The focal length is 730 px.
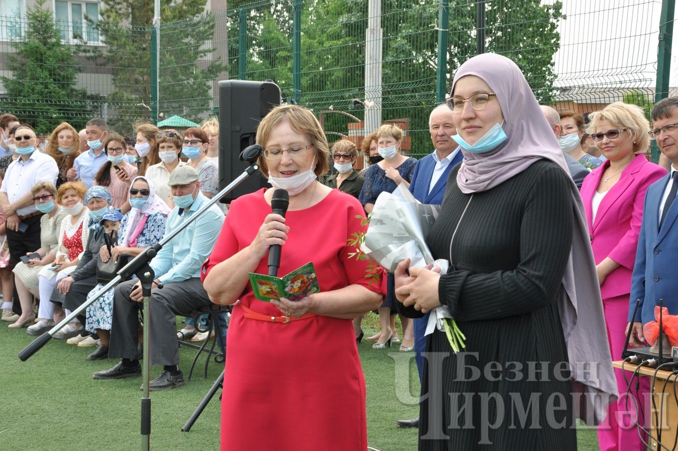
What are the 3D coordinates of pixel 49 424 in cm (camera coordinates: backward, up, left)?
(-556, -152, 221)

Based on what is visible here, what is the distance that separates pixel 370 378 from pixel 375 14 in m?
3.97

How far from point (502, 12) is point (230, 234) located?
487 centimetres

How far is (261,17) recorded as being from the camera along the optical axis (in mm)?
9945

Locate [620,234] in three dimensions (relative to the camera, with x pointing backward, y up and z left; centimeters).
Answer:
(-435, -6, -168)

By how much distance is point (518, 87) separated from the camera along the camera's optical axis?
2461 millimetres

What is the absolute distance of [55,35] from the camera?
43.3 ft

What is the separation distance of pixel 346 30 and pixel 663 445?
6285 millimetres

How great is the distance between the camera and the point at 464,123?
248 centimetres

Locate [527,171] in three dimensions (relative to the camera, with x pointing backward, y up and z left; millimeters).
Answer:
(-2393, 179, -620)

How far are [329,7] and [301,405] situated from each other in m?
7.39

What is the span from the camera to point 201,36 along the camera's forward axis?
1125 centimetres

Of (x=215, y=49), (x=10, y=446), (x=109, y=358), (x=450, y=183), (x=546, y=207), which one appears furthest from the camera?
(x=215, y=49)

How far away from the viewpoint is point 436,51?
754 cm

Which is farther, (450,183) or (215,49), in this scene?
(215,49)

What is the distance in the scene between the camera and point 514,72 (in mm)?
2461

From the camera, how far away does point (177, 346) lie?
663cm

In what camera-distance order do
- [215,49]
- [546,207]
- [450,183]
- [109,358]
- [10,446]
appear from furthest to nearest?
[215,49]
[109,358]
[10,446]
[450,183]
[546,207]

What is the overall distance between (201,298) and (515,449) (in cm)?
468

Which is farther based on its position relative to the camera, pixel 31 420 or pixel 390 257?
pixel 31 420

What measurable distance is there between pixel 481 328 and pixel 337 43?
691 cm

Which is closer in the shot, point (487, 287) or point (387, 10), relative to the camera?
point (487, 287)

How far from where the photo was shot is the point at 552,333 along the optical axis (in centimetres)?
241
